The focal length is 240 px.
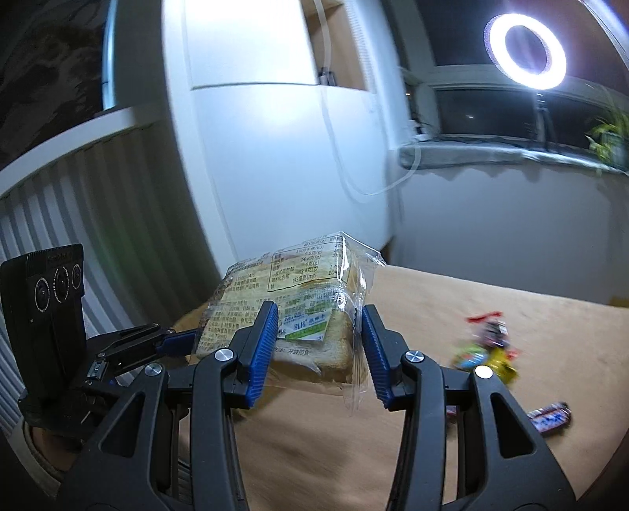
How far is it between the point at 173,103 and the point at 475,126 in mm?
1495

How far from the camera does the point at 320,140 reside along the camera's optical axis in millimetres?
510

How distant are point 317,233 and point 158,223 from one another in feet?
1.119

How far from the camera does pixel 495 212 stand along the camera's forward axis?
0.594 m

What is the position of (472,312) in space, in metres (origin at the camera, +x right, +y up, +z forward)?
(0.233, -0.094, 0.296)

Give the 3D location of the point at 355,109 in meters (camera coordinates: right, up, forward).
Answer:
(0.111, 0.391, 0.594)

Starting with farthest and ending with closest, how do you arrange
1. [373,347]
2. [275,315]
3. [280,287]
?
[280,287], [275,315], [373,347]

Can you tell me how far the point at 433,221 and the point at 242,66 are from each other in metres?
0.725

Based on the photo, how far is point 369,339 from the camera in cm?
9.4

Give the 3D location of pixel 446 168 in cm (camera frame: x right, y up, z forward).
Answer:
(41.0, 25.4, 65.5)

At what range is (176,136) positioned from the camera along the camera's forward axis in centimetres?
27.0

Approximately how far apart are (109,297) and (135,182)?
21.7cm

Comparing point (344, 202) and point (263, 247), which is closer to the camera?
point (263, 247)

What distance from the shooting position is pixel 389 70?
0.728 m

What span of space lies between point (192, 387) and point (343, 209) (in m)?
0.582

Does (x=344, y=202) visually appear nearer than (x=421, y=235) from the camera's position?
Yes

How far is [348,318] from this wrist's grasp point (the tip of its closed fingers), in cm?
3.3

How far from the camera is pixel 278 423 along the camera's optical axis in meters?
0.211

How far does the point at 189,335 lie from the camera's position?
14.9 cm

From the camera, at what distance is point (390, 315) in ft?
1.107

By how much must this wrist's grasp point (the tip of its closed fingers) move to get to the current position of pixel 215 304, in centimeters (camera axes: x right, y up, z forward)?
(-7.1, -0.2, 2.7)

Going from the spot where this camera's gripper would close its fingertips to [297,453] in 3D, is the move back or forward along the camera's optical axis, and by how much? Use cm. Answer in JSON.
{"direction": "forward", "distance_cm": 4.6}

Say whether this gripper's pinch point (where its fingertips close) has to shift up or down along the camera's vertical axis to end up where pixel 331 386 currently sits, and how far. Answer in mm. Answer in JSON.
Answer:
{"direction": "down", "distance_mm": 26}

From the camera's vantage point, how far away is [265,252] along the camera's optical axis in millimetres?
438

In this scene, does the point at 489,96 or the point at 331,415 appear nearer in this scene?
the point at 331,415

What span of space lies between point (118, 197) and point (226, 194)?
0.212 meters

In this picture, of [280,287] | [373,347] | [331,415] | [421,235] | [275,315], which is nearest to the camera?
[373,347]
